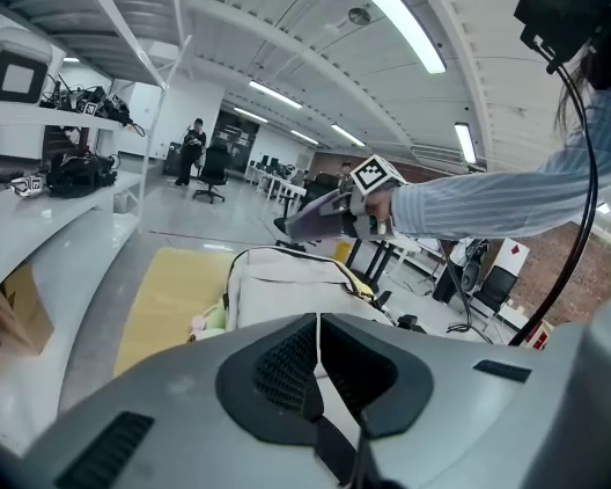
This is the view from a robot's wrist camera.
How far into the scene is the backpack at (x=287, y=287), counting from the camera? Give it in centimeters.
30.7 centimeters
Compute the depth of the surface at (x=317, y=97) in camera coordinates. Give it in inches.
126.0 inches
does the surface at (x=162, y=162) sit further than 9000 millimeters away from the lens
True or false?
false
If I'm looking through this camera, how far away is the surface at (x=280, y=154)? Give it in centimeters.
496.5 centimeters
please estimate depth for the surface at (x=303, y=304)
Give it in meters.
0.283 meters
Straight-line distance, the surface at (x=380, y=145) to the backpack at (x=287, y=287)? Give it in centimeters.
528.4 centimeters
